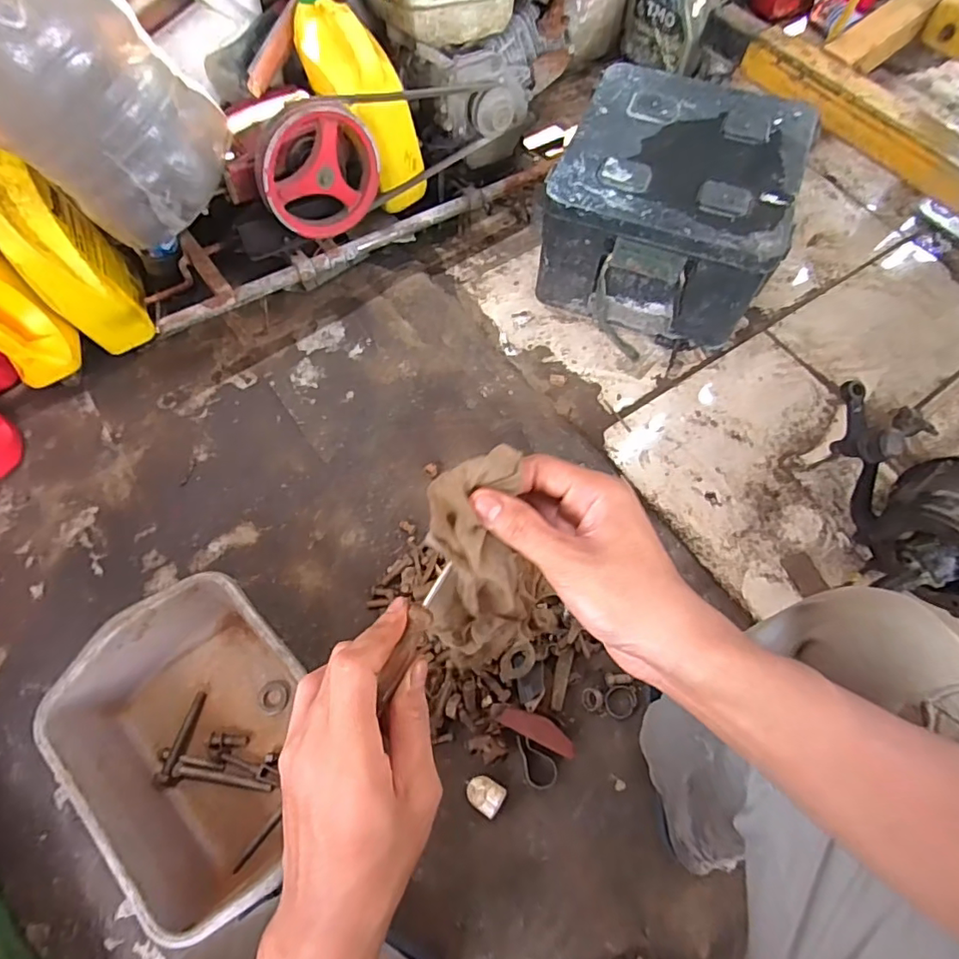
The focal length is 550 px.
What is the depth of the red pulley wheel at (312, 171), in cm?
85.0
